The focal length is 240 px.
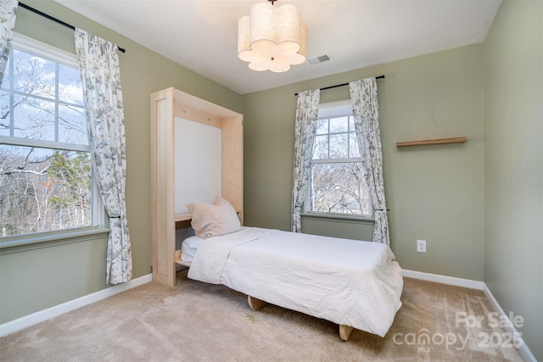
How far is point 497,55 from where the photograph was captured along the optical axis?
6.90 feet

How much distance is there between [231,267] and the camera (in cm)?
220

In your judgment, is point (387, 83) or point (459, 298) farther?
point (387, 83)

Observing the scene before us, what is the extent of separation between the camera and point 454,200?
265 centimetres

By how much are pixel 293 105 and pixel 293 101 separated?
67 mm

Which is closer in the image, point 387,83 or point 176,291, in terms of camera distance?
point 176,291

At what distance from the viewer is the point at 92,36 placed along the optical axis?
2195 mm

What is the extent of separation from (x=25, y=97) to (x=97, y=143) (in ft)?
1.84

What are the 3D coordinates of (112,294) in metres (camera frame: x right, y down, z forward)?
(-1.55, 1.11, 2.35)

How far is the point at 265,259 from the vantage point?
6.73 feet

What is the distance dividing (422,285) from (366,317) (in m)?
1.50

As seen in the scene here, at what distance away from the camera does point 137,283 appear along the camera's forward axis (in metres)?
2.58

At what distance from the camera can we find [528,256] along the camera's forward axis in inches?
59.9

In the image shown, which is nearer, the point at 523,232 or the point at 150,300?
the point at 523,232

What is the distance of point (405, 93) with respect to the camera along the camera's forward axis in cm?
289

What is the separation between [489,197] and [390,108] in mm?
1382

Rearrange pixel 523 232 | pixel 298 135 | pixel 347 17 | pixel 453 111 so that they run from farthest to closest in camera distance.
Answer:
pixel 298 135 → pixel 453 111 → pixel 347 17 → pixel 523 232

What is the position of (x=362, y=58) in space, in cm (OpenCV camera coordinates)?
(111, -150, 293)

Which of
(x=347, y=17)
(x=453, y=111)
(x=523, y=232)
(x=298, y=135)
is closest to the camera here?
(x=523, y=232)

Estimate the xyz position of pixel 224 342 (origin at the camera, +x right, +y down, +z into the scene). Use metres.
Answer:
(-0.33, 1.13, 1.68)

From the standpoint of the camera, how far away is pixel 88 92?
216 cm

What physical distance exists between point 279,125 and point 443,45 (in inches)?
85.4

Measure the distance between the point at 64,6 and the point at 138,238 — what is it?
222 centimetres
